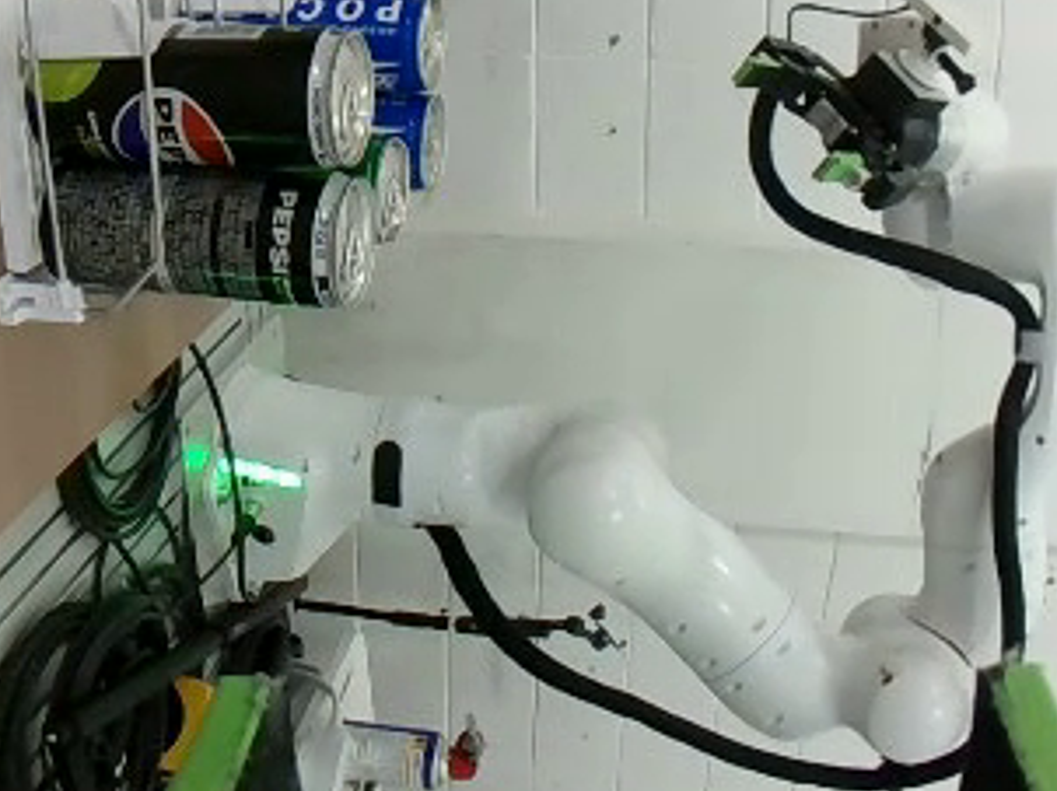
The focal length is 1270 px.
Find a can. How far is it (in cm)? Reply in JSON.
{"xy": [243, 92], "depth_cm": 47.3}
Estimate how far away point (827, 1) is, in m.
1.84
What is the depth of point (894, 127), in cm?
87.5
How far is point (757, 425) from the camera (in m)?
2.02
